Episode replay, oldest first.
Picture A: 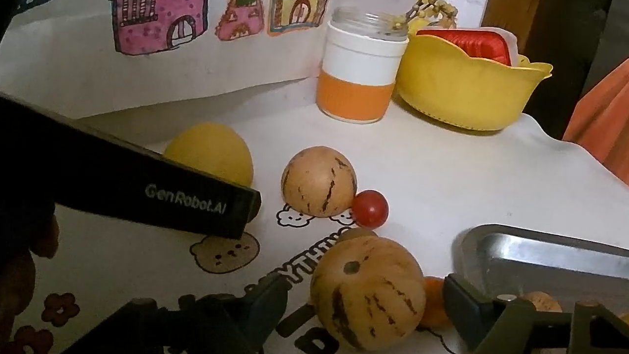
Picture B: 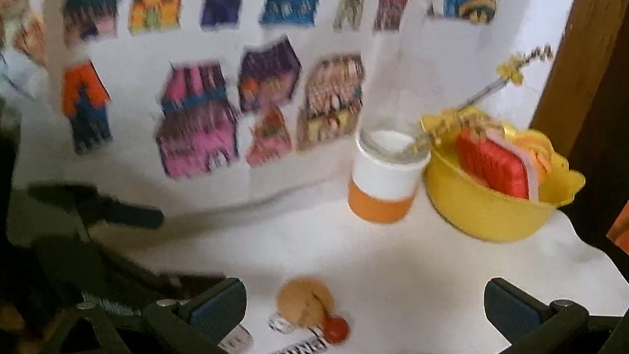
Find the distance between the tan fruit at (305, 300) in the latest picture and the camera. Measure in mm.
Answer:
291 mm
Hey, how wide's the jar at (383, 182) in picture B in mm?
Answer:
76 mm
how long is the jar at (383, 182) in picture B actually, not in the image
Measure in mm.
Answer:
120 mm
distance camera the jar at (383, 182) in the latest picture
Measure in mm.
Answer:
394 mm
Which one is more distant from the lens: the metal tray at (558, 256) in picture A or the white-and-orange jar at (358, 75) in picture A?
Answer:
the white-and-orange jar
